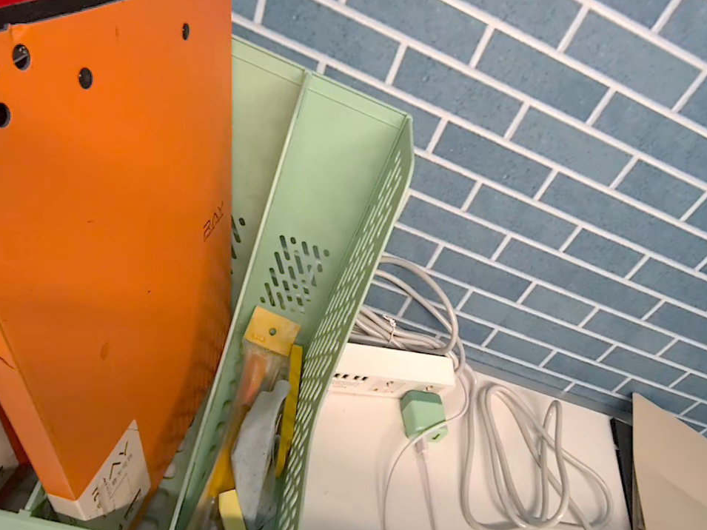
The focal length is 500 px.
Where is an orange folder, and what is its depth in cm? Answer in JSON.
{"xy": [47, 115], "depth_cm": 20.4}
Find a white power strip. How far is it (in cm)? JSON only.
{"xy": [373, 371], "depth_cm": 51.5}
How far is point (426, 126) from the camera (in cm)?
48.3
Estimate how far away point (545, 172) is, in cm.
50.4
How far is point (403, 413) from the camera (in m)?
0.548
